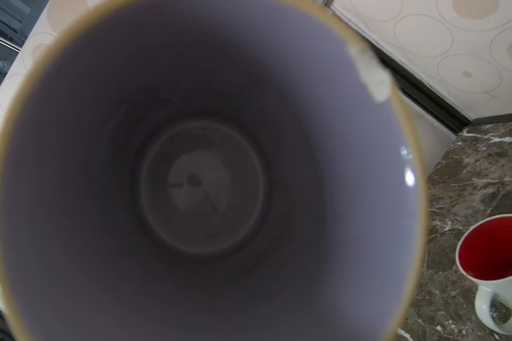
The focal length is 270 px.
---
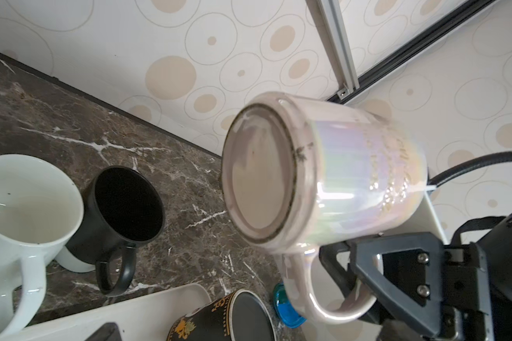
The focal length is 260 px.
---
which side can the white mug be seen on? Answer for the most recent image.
left

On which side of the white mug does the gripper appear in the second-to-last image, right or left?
left

